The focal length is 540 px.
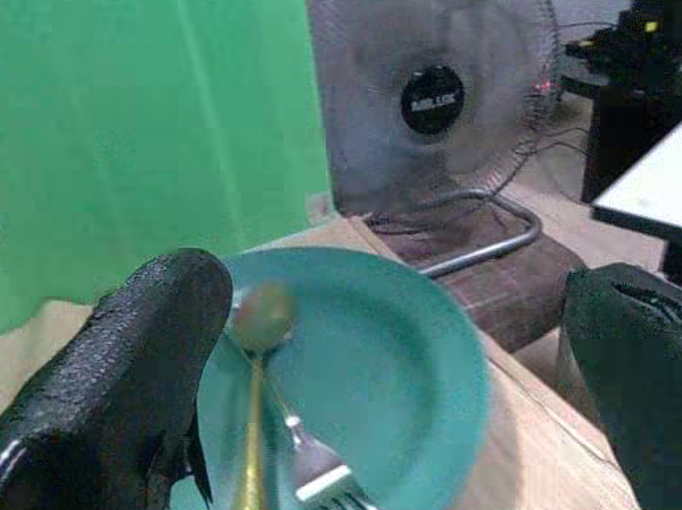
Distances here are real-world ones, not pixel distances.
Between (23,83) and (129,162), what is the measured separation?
7.9 centimetres

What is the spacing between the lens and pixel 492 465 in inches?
10.19

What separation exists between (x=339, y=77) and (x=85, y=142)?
0.403m

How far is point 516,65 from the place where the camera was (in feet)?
2.468

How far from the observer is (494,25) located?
2.347 feet

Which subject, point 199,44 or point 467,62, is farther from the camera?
point 467,62

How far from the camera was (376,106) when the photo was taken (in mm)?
710

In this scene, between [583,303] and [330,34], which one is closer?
[583,303]

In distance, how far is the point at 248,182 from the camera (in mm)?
422

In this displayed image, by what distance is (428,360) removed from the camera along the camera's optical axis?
28.7 centimetres

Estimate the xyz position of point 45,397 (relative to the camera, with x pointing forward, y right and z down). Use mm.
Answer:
(61, -33, 16)

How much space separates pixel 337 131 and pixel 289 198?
0.311m

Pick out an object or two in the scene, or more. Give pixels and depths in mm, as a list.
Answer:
- gold spoon (255, 344): 320 mm
- fork (321, 477): 252 mm

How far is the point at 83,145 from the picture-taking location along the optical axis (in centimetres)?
36.2

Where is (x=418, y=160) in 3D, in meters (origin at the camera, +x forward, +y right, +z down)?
(0.767, 0.112, -0.136)

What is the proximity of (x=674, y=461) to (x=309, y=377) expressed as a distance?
0.819 feet

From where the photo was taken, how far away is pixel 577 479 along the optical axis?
0.249m

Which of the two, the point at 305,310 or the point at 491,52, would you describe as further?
the point at 491,52
